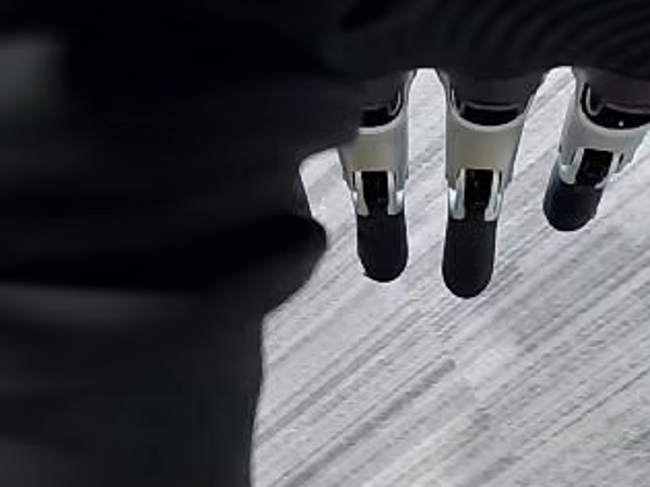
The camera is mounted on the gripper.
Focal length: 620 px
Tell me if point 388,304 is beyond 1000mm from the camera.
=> nope
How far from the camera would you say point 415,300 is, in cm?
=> 59.9cm
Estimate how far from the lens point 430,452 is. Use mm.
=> 556mm
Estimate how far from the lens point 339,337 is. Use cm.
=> 63.9cm
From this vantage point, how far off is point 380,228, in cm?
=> 16.8cm
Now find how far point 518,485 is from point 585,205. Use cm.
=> 42.6cm
